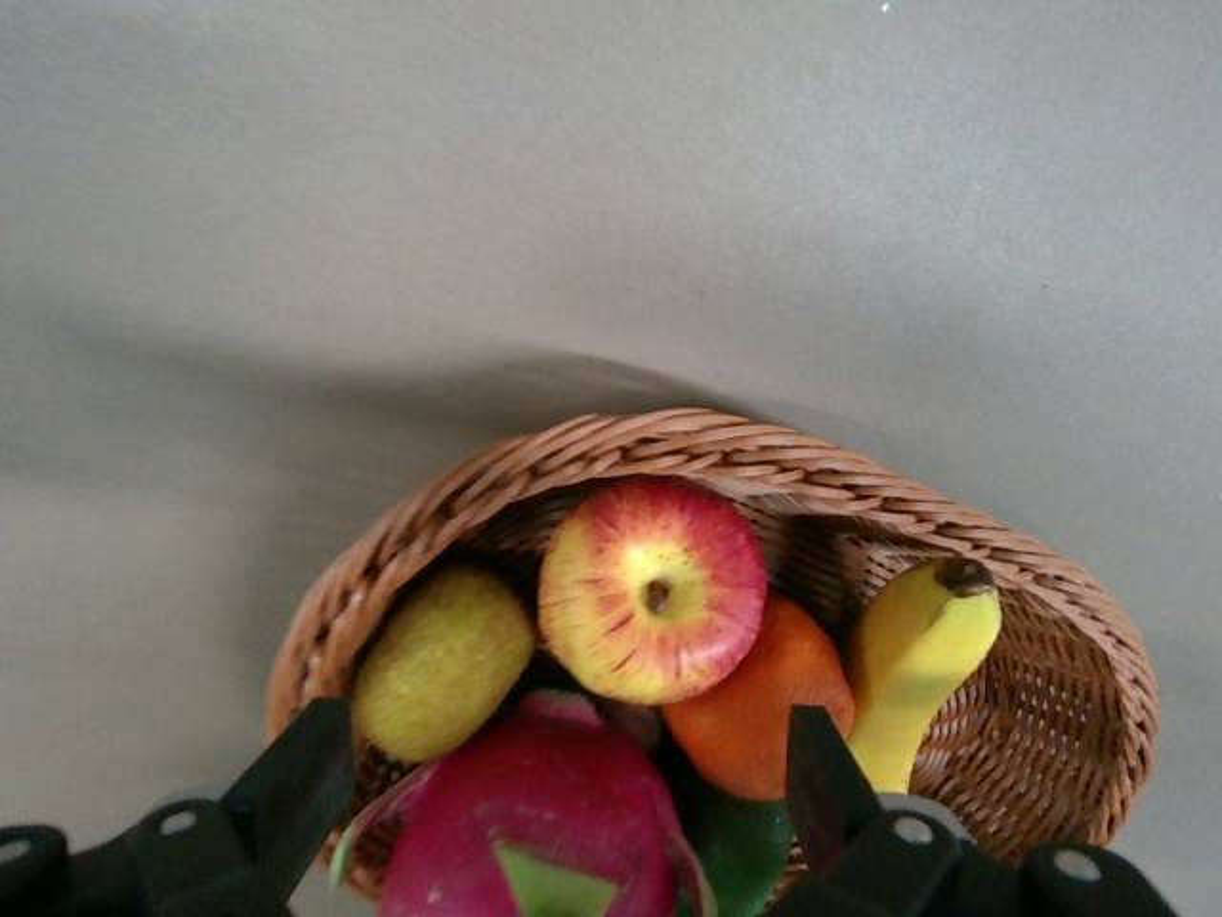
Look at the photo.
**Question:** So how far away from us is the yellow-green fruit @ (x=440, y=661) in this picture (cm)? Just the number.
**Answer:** 22.3

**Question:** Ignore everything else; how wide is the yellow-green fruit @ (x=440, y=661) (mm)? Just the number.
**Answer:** 43

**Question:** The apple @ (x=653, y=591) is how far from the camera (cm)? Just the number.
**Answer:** 21.4

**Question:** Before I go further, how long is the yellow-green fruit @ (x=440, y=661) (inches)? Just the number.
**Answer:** 2.5

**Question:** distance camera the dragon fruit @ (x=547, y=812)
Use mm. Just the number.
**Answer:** 221

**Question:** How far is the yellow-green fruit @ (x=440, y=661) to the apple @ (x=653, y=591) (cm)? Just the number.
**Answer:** 6.9

